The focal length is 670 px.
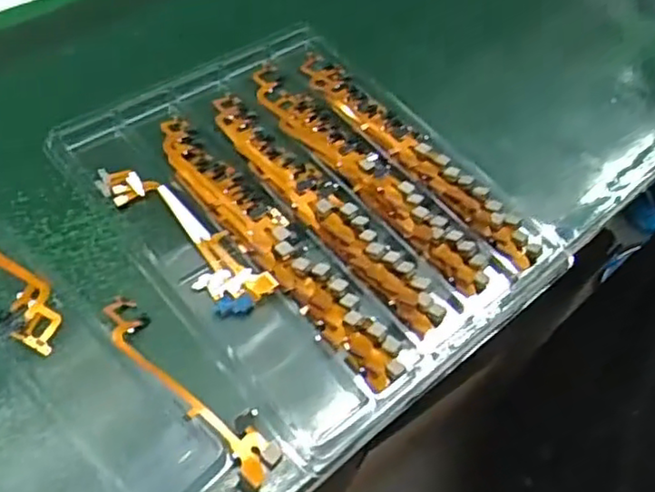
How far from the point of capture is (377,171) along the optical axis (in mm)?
449

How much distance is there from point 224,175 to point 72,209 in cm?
9.6

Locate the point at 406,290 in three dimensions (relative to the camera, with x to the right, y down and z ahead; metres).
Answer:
(0.047, 0.026, 0.395)

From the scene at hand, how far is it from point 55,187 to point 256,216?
129mm

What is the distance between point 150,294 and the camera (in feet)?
1.248

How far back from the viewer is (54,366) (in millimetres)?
349

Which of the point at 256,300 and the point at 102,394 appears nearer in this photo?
the point at 102,394

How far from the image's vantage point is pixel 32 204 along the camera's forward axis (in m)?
0.411

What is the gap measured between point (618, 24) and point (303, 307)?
45.6 cm

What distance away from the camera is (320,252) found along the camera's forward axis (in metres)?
0.408

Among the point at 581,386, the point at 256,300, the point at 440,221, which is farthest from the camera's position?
the point at 581,386

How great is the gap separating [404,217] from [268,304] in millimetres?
107

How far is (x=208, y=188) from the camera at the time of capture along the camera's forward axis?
423 millimetres

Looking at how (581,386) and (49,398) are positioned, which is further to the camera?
(581,386)

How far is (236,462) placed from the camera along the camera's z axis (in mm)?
323

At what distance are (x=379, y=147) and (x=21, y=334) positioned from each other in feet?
0.837

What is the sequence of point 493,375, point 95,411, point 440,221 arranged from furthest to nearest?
point 493,375
point 440,221
point 95,411

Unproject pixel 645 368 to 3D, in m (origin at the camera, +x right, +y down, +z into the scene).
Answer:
(0.389, 0.149, 0.821)

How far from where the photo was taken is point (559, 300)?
98.0cm

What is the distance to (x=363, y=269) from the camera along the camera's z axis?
399mm

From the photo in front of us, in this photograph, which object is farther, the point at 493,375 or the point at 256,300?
the point at 493,375

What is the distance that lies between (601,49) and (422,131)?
0.940 ft

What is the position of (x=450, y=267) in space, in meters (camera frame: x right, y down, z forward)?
(0.075, 0.013, 0.412)
